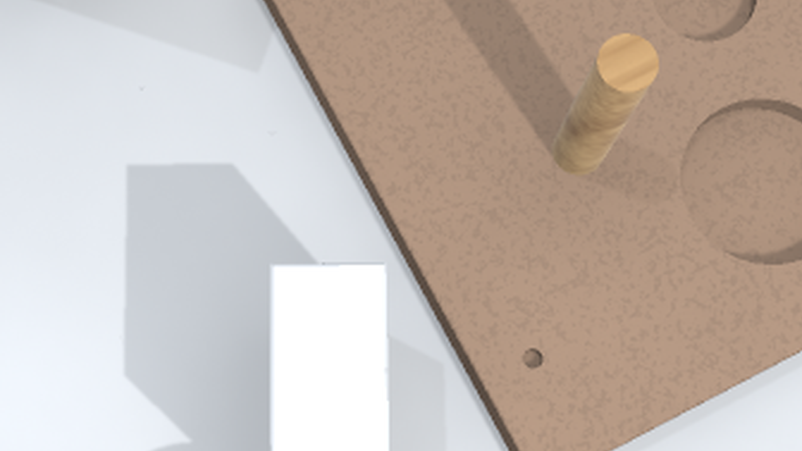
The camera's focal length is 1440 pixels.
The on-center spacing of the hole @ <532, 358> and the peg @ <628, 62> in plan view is 0.06 metres.
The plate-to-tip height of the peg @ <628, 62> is 0.06 metres.
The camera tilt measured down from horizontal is 73°.
